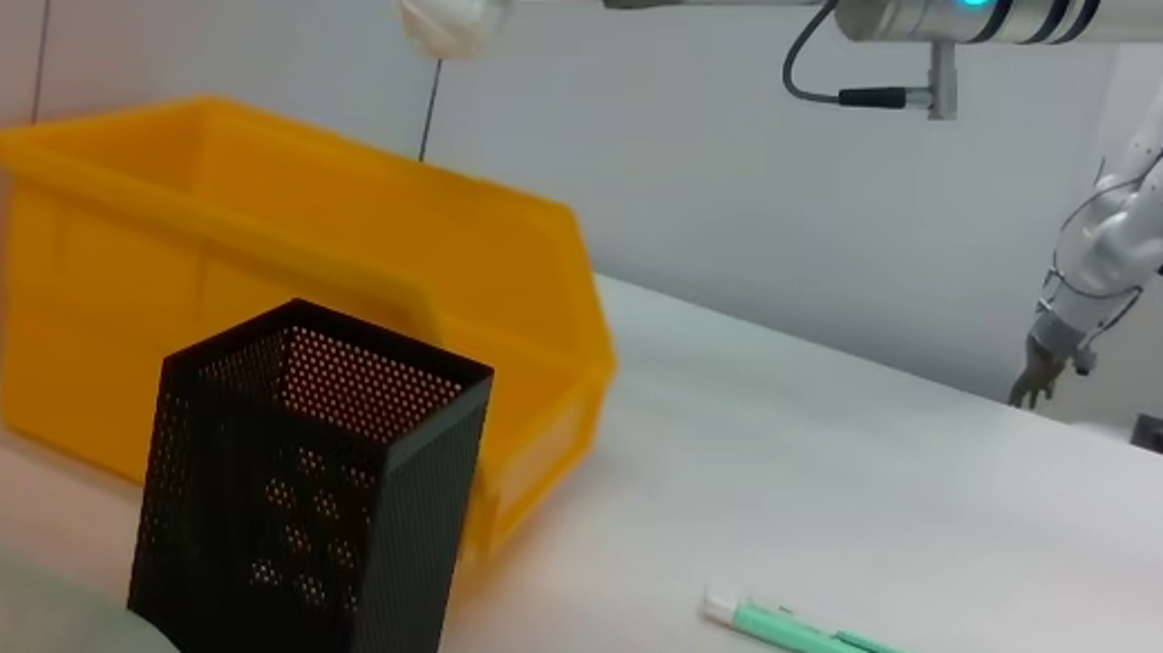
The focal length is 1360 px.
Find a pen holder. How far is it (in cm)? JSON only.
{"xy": [314, 432], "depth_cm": 35.3}
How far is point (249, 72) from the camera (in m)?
0.69
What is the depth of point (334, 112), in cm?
79.2
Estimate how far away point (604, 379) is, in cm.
55.0
